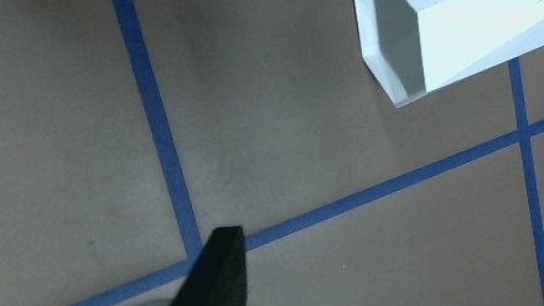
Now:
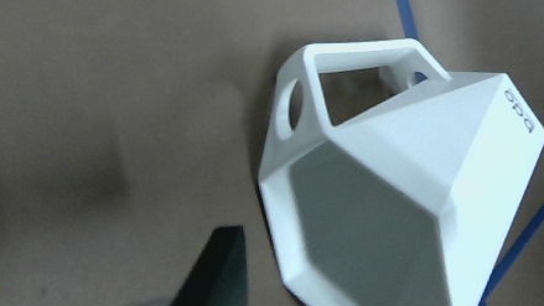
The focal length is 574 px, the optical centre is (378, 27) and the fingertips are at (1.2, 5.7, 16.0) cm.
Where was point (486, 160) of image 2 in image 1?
[480, 1]
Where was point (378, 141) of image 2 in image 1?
out of view
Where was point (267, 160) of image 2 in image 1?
out of view
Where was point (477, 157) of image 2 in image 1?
out of view
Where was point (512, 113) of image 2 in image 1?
out of view
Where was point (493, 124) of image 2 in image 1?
out of view
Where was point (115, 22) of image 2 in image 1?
out of view
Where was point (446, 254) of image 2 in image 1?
[421, 37]
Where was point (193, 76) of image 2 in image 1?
out of view
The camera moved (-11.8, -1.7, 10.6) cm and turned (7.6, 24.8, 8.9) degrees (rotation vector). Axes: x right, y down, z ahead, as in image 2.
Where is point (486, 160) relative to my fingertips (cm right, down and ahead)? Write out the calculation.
Match in image 1: (480, 1)
Lens distortion: small
Without the rotation = (480, 1) rotated by (-7.6, -24.8, -8.9) degrees = (228, 82)
Disparity in x = 228 - 486 = -258 px
Pixels from centre = 228 - 378 = -150 px
Depth = (focal length * move right - pixels from centre * move ahead) / disparity = (574 * (-11.8) - (-150) * 10.6) / (-258) = (-6773.2 - (-1590)) / (-258) = -5183.2 / (-258) = 20.1 cm
Right of the camera = (x - centre x) * depth / focal length = (486 - 378) * 20.1 / 574 = 3.8 cm
Down from the camera = (y - centre y) * depth / focal length = (160 - 27) * 20.1 / 574 = 4.7 cm
Offset = (right, down, depth) - fingertips = (3.8, 4.7, 20.1) - (1.2, 5.7, 16.0) = (2.6, -1.0, 4.1) cm
Between the fingers? no
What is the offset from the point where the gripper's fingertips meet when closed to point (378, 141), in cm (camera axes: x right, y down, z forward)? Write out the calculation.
Match in image 1: out of view, so can't triangulate
Estimated depth ~ 18.6 cm
Right of the camera = (x - centre x) * depth / focal length = (378 - 378) * 18.6 / 574 = 0.0 cm
Down from the camera = (y - centre y) * depth / focal length = (141 - 27) * 18.6 / 574 = 3.7 cm
Offset = (right, down, depth) - fingertips = (0.0, 3.7, 18.6) - (1.2, 5.7, 16.0) = (-1.2, -2.0, 2.6) cm
Between the fingers? no
